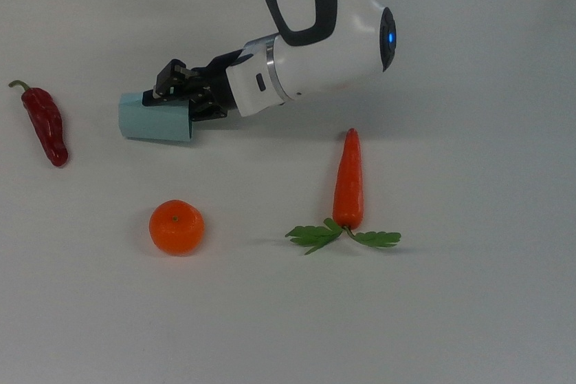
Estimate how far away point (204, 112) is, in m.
0.90
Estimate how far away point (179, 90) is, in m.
0.86
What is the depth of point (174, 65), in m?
0.81
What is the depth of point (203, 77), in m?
0.81
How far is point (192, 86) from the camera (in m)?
0.83
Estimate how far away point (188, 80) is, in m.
0.82
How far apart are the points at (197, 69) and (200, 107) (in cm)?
6.8
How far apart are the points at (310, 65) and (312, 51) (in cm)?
1.6
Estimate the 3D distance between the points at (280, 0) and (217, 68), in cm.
13.4
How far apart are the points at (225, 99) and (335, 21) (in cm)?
17.9
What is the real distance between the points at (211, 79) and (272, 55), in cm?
9.6
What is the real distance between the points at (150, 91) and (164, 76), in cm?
5.7
